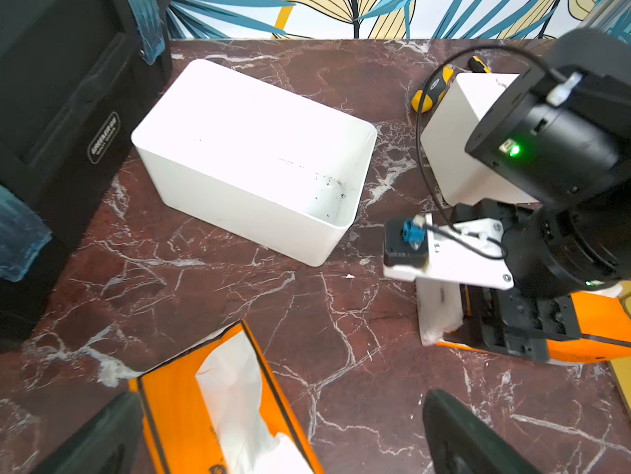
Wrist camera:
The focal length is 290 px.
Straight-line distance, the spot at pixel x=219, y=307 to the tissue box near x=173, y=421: 120mm.
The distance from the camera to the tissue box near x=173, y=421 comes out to 182mm.
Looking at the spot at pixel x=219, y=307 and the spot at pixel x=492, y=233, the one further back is the spot at pixel x=219, y=307.
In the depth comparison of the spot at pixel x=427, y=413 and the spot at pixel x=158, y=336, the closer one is the spot at pixel x=427, y=413.
